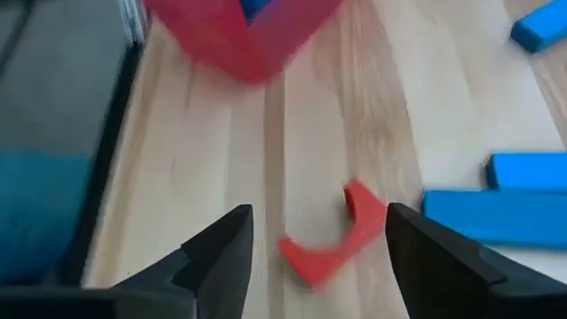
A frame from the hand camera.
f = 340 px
> Depth reading at pixel column 453, row 34, in inches? No need to be exact.
Approximately 10 inches.
> What's the distance between the red block @ column 350, row 246 and pixel column 545, row 255, in inches? No need to be exact.
Approximately 4 inches.
> If you stretched a string from pixel column 436, row 153 straight to pixel column 296, row 126, how long would it be, in inches? No need to be exact.
Approximately 4 inches.
> How far is pixel column 473, row 95 from me, looking through this camera, in inches? No need to be exact.
Approximately 9 inches.
> Say how far pixel column 453, row 34 is from pixel column 510, row 230. In inches, please. No need to be exact.
Approximately 6 inches.
> Need depth of pixel column 347, row 250 from the camera. In inches, please. No need to be exact.
Approximately 7 inches.
> what is distance between pixel column 473, row 95 and pixel column 347, row 250
In inches, please. No need to be exact.
Approximately 6 inches.
